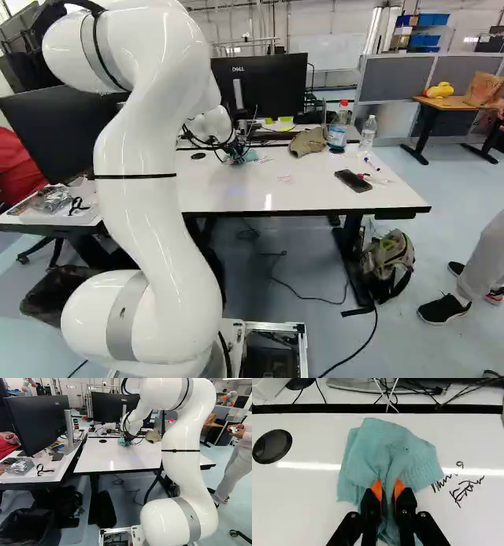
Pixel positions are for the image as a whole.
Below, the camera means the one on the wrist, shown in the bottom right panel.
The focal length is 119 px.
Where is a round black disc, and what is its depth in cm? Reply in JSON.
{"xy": [271, 446], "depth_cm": 26.4}
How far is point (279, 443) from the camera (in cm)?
26.6
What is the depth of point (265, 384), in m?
0.285
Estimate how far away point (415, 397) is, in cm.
31.4
